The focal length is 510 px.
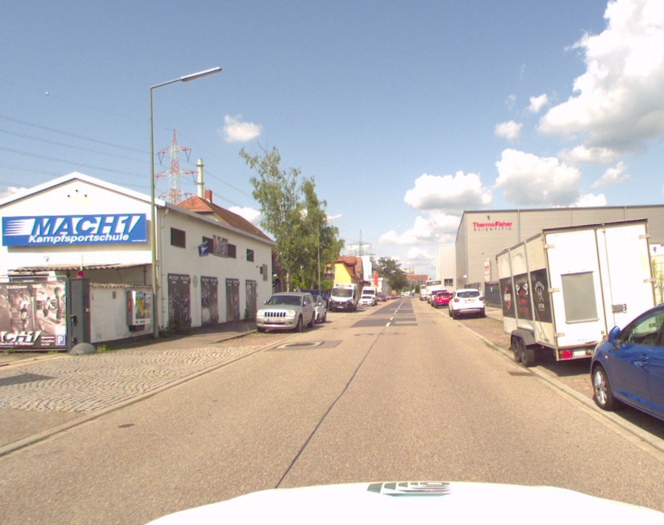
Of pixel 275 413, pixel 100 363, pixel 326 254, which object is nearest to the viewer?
pixel 275 413

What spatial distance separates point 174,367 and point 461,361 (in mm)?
6635

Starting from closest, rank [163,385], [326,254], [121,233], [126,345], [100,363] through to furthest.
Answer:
1. [163,385]
2. [100,363]
3. [126,345]
4. [121,233]
5. [326,254]

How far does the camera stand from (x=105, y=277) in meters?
18.6

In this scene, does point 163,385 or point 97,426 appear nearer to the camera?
point 97,426

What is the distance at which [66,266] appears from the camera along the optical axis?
694 inches

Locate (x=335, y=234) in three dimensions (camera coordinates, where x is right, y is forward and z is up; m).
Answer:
(0.68, 51.32, 2.75)

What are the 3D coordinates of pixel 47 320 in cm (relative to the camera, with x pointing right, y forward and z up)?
(-736, 1455, -154)

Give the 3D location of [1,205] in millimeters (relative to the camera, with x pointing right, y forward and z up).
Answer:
(-11088, 19283, 1852)

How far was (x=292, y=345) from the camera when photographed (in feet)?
54.6

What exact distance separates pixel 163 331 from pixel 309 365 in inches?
337

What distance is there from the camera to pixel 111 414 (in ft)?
25.9

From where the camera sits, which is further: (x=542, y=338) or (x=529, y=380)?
(x=542, y=338)

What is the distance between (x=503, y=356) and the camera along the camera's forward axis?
11.9 metres

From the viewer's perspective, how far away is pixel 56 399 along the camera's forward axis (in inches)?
342

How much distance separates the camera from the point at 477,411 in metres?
6.38

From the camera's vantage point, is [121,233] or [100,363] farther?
[121,233]

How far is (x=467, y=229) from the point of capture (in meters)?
57.4

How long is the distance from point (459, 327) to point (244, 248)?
39.6ft

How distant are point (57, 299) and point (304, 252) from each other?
2756cm

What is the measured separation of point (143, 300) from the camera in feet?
56.5

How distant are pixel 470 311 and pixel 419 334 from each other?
986 cm

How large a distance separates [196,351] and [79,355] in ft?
9.20
